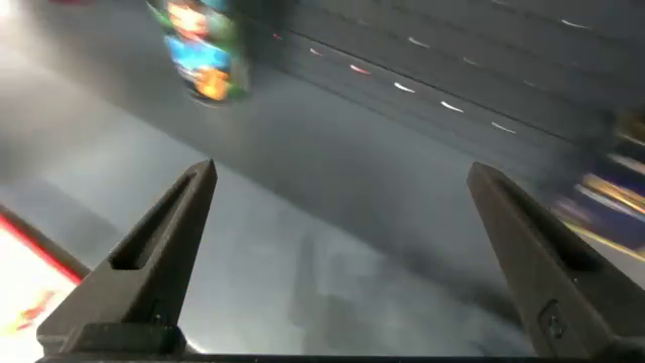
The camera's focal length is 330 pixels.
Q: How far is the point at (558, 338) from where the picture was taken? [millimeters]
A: It's roughly 77 mm from the lens.
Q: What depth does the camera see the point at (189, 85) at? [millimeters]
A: It's about 370 mm away.
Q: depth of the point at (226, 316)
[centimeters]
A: I'd say 26.3 cm.
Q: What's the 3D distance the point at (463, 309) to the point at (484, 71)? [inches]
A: Just about 8.2 in.
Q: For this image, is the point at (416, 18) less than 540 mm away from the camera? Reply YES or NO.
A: YES
